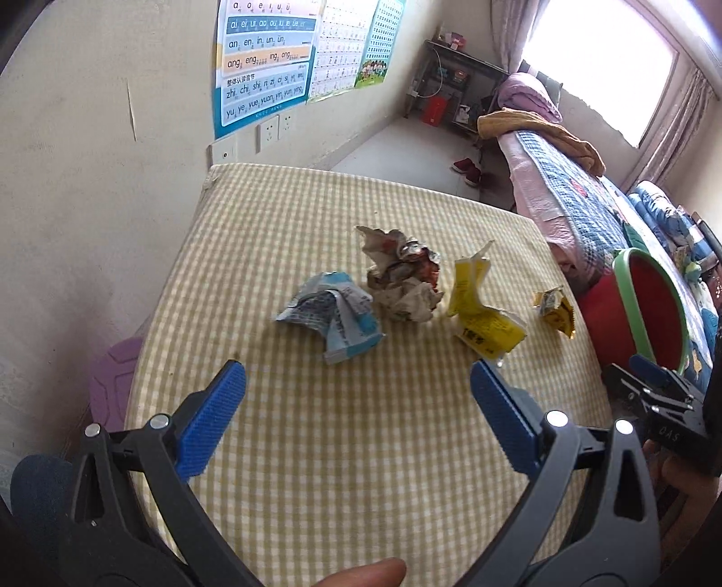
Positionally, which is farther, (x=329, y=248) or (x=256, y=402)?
(x=329, y=248)

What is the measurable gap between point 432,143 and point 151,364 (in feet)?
6.534

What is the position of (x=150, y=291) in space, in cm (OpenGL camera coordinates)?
(-48.1, -1.9, -50.9)

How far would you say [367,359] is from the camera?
0.225 m

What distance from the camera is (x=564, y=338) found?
290 mm

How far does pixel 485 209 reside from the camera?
421mm

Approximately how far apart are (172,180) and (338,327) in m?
0.497

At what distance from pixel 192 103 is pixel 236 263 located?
15.94 inches

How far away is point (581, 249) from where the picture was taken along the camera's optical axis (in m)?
0.373

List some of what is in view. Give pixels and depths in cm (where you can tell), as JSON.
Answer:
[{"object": "crumpled grey-red paper ball", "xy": [403, 279], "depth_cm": 24.3}, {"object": "crumpled blue-white wrapper", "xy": [334, 316], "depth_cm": 21.2}, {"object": "torn yellow carton", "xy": [480, 310], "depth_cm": 22.6}, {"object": "small yellow snack wrapper", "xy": [555, 310], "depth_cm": 28.0}, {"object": "purple stool", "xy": [112, 383]}, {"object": "yellow checked table", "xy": [361, 450], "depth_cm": 17.8}]

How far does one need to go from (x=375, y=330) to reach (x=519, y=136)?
127.1 centimetres

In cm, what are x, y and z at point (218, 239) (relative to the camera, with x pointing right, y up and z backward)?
(-15.0, 4.7, -26.7)

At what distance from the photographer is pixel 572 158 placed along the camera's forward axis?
1003mm

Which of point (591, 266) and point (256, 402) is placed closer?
point (256, 402)

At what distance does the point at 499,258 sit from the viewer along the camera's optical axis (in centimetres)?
35.0

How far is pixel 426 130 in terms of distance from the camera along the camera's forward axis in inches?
74.86

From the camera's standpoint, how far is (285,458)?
0.536ft

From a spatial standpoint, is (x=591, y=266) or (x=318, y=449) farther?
(x=591, y=266)
